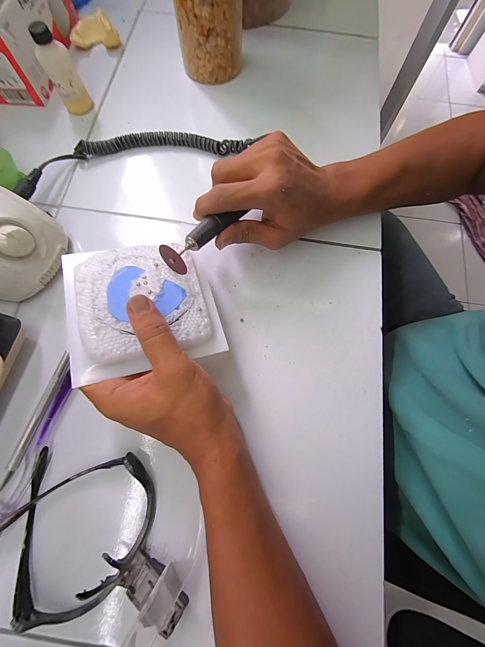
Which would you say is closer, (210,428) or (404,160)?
(210,428)

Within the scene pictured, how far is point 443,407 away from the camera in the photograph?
9.65 inches

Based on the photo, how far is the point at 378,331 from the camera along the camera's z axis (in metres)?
0.297

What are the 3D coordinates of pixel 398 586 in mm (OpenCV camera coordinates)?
(297, 500, 513)

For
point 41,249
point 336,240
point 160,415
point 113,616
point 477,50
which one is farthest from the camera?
point 477,50

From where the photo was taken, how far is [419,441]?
0.246m

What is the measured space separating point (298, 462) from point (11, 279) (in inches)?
13.15

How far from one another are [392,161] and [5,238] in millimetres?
396

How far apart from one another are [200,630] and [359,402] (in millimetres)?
239

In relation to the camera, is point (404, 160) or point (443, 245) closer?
point (404, 160)

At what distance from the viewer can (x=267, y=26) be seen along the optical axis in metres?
0.444

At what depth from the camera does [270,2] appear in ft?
1.376

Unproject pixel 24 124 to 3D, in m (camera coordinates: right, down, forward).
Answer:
(-0.302, -0.275, 0.373)

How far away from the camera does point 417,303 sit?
557mm

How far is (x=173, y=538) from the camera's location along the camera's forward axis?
0.239 meters

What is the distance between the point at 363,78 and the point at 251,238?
1.261ft

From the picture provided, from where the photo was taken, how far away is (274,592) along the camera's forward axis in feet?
0.578

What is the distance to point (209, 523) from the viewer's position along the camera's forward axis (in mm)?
196

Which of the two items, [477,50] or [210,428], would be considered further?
[477,50]

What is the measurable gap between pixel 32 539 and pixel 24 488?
0.042 m

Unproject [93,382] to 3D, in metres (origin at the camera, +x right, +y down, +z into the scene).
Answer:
(-0.117, 0.047, 0.211)

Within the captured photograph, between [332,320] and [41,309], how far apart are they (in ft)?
1.045

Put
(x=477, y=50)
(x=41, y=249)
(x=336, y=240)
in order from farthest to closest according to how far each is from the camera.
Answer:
(x=477, y=50) → (x=336, y=240) → (x=41, y=249)
